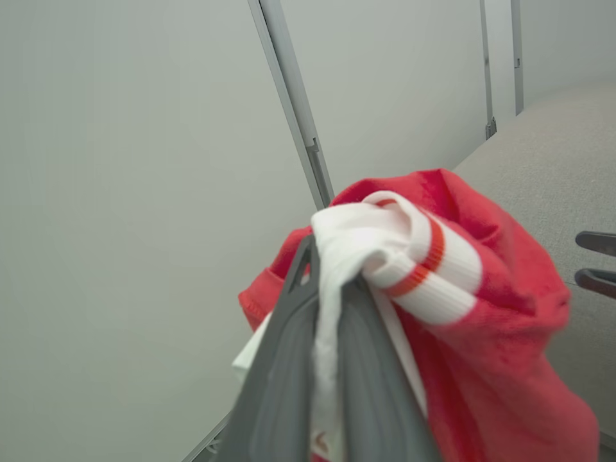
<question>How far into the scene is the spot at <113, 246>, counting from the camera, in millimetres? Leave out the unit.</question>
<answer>491</answer>
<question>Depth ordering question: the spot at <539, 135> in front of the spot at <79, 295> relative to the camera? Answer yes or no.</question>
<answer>No.</answer>
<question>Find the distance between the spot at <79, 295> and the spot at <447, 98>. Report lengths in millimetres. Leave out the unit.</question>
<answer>1214</answer>
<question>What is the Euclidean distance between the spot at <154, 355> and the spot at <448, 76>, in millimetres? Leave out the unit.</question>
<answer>1228</answer>
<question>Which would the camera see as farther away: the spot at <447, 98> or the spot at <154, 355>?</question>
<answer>spot at <447, 98></answer>
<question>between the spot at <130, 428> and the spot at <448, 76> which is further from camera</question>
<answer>spot at <448, 76></answer>
